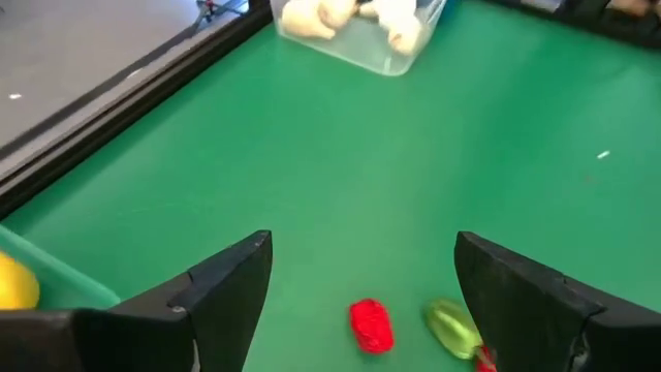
<question>Operator check: the yellow lemon at <19, 284> left or right of TCP?</question>
<answer>Left.</answer>
<question>In its own camera frame, must the tool tip rise or drop to point straight at the yellow lemon at <19, 284>?</question>
<answer>Down.</answer>
<question>Please estimate how far the yellow lemon at <19, 284> lies ahead of the gripper tips along its pointing axis. Give it in mm. A rough figure will do. Say it as you would aloud.</question>
<answer>Seventy-five millimetres.</answer>
